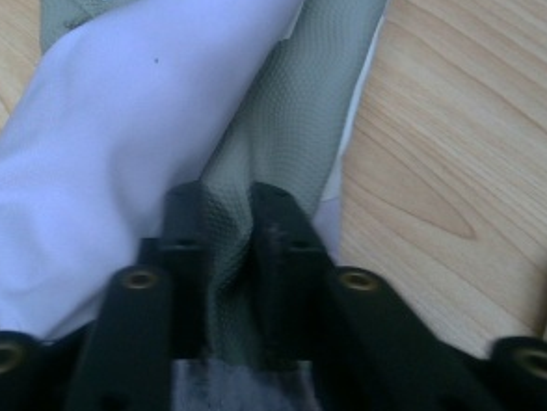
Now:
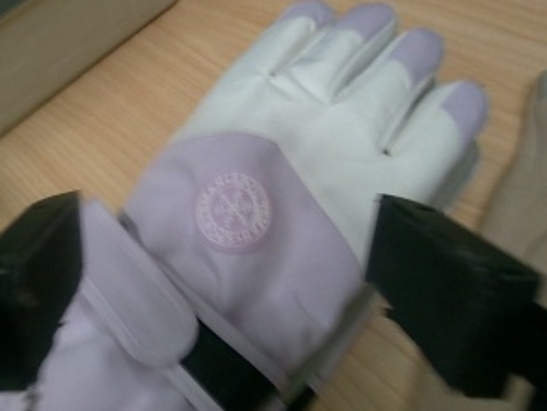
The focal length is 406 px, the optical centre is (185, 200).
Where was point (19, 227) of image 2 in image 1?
on the gripper
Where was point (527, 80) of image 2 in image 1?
out of view
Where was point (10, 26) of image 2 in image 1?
out of view
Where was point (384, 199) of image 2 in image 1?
on the gripper
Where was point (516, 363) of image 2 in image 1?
on the gripper
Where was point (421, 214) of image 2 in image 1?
on the gripper
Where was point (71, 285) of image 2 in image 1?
on the gripper
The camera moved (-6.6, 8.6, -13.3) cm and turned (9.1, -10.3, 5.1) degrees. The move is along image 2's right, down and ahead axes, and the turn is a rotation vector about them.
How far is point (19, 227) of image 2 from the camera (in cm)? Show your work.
Match in image 1: it moves with the camera, so can't triangulate
Estimated depth ≈ 7.9 cm
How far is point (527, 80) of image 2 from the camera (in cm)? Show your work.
Match in image 1: out of view, so can't triangulate
Estimated depth ≈ 22.8 cm
